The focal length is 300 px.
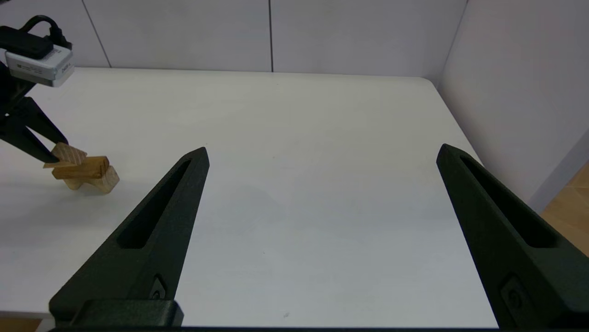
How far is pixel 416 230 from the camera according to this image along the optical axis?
1.130ft

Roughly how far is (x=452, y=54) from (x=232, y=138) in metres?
0.458

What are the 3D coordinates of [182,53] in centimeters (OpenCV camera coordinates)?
(-24.0, -24.3, 63.3)

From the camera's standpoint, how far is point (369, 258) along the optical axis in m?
0.318

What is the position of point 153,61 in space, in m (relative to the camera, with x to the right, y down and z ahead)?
(-0.311, -0.231, 0.649)

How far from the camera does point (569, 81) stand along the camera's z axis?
0.325 meters

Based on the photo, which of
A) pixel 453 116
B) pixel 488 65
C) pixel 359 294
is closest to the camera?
pixel 359 294

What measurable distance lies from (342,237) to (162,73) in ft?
1.819

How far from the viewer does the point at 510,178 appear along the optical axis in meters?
0.409

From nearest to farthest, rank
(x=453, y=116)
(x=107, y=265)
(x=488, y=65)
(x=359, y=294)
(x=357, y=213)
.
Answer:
(x=107, y=265)
(x=359, y=294)
(x=357, y=213)
(x=488, y=65)
(x=453, y=116)

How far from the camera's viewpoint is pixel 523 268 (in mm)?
71

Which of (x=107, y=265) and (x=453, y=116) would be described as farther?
(x=453, y=116)

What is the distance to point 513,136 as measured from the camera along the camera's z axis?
1.334 feet

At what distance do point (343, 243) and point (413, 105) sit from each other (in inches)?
13.25

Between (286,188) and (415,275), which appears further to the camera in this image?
(286,188)

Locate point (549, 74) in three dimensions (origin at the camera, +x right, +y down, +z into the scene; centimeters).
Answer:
(30.2, -10.9, 35.2)

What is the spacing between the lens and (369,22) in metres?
0.565

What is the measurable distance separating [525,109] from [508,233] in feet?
1.335

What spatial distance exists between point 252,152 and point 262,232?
147 mm

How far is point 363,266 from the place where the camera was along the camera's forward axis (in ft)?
1.021

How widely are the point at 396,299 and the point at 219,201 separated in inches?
9.11

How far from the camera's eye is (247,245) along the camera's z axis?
0.330m

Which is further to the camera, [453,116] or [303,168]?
[453,116]
